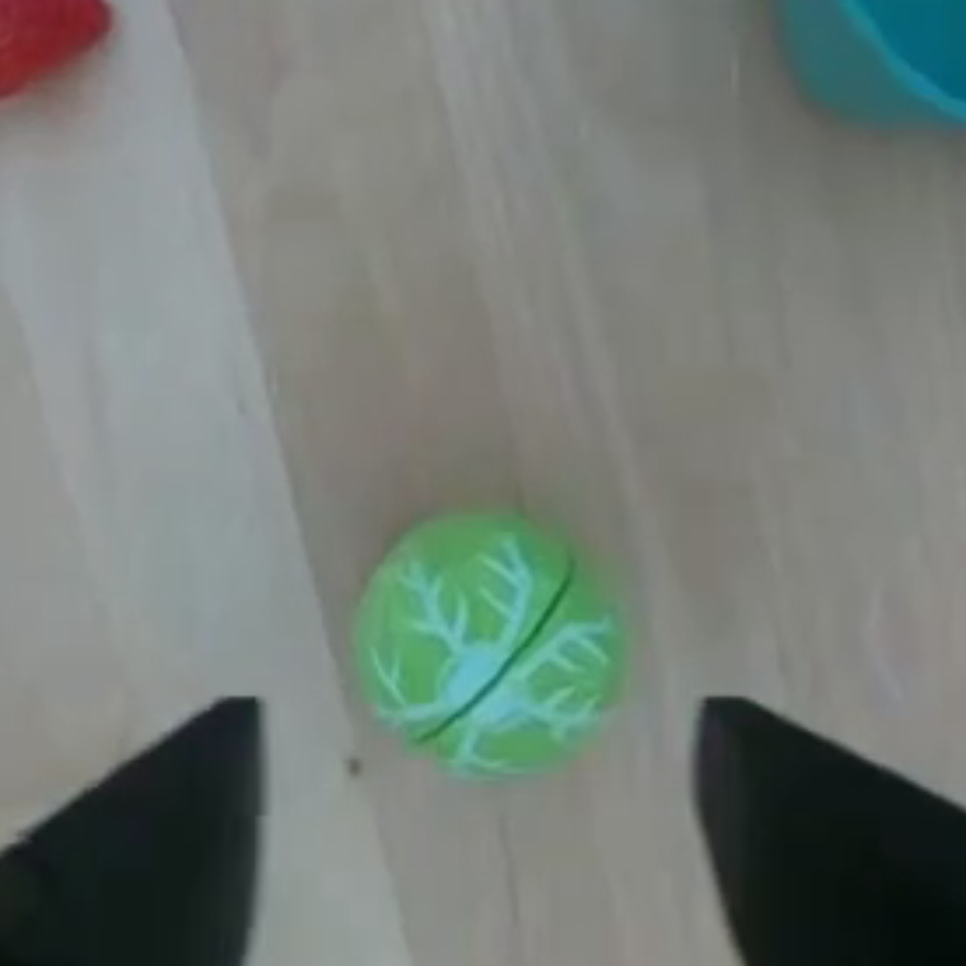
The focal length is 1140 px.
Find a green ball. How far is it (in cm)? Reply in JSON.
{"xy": [491, 635], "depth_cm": 20.1}
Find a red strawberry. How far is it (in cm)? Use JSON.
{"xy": [1, 8], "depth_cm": 19.6}
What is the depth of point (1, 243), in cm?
22.8
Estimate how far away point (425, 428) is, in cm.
23.4
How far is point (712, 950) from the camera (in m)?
0.26
